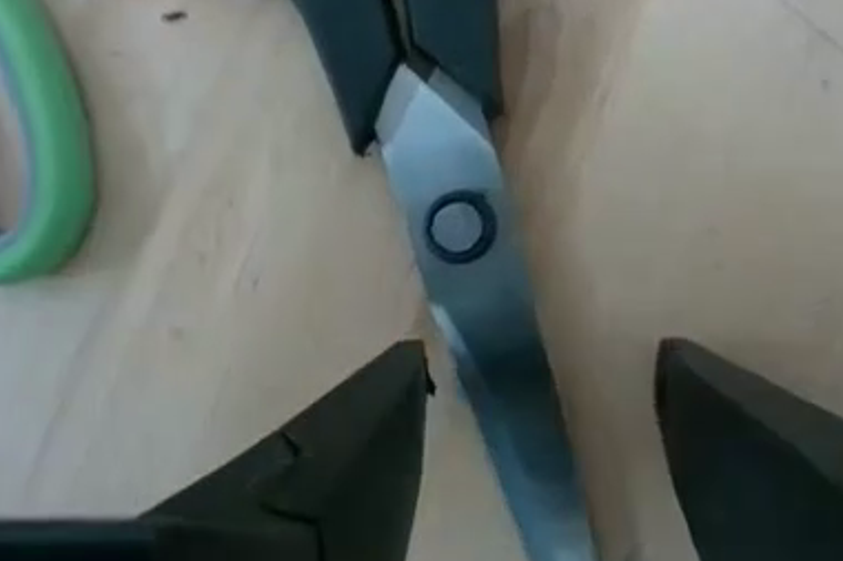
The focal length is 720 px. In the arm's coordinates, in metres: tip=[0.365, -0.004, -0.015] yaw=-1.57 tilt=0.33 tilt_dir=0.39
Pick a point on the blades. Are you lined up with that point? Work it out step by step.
Blades: at (509, 358)
Going straight down, the gripper lands at: (547, 366)
Error right in the image ≈ -0.006 m
Error up in the image ≈ 0.002 m
Image right, in the arm's axes = (cos(yaw), sin(yaw)) = (cos(-1.57), sin(-1.57)) = (0.001, -1.000)
Image up, in the arm's axes = (-sin(yaw), cos(yaw)) = (1.000, 0.001)
Move = error right × image right + error up × image up = -0.006 × (0.001, -1.000) + 0.002 × (1.000, 0.001) = (0.002, 0.006) m
Target = tip + move = (0.365, -0.004) + (0.002, 0.006) = (0.367, 0.002) m
Distance to move = √(0.002² + 0.006²) = 0.006 m
Lined up (within 0.02 m)? 0.006 < 0.02, so yes
